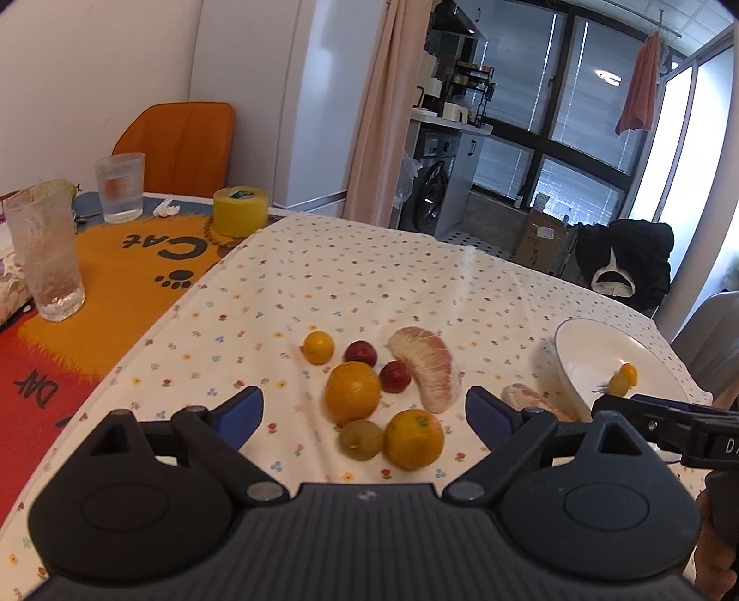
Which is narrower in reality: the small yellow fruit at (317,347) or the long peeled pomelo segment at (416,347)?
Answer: the small yellow fruit
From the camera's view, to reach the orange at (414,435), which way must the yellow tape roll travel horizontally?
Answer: right
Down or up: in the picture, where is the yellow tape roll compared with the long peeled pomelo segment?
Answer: up
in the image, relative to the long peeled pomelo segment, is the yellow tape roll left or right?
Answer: left
